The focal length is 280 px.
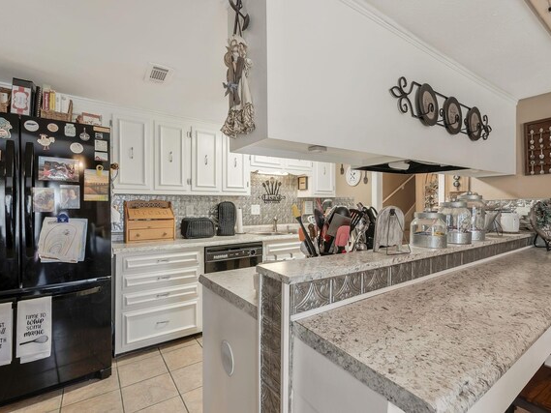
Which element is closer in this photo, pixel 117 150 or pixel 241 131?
pixel 241 131

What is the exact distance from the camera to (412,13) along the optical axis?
1.23 m

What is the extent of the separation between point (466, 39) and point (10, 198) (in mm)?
2828

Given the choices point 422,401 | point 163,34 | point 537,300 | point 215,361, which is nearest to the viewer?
point 422,401

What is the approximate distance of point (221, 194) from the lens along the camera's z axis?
324 cm

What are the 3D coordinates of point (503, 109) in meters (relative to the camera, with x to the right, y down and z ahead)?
(1.84, -0.78, 2.13)

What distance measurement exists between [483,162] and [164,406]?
279 cm

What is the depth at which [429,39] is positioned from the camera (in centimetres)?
142

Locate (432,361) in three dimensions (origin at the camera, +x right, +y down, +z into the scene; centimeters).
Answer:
(36, 35, 61)

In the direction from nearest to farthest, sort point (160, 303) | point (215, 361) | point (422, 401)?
point (422, 401)
point (215, 361)
point (160, 303)

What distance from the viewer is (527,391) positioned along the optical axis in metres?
0.94

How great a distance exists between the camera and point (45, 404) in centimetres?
189

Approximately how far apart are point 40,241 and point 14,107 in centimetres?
97

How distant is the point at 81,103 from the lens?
2544 millimetres

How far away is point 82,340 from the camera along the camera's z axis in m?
2.05

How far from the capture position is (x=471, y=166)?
6.00 ft

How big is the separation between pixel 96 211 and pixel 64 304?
66 cm

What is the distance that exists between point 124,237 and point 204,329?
177cm

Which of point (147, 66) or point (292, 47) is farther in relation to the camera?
point (147, 66)

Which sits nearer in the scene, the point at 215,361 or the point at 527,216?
the point at 215,361

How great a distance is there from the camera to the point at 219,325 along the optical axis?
4.09ft

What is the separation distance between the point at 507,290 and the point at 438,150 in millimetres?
828

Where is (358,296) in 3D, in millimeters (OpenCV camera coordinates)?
(310, 333, 1004)
